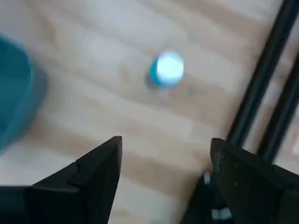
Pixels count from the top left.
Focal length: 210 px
The straight-line distance between the gripper tips and the white cap at column 167, row 68 is 4.4in.
